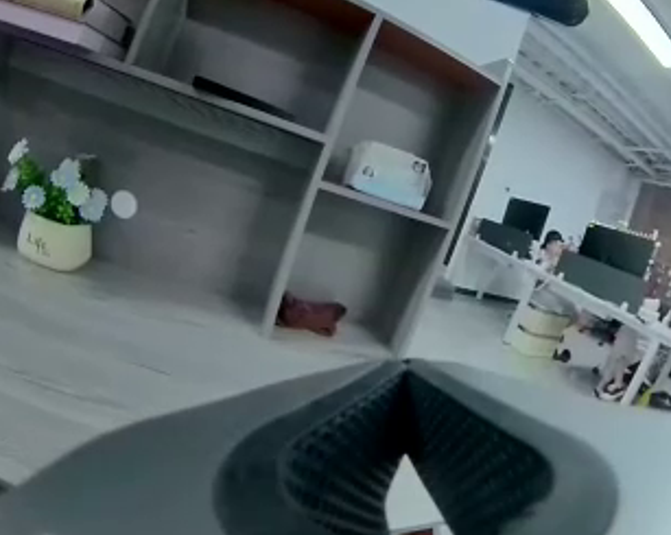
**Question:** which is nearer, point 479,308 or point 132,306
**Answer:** point 132,306

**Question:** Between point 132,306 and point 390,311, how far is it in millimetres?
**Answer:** 457 mm

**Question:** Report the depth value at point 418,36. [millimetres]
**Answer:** 405 mm

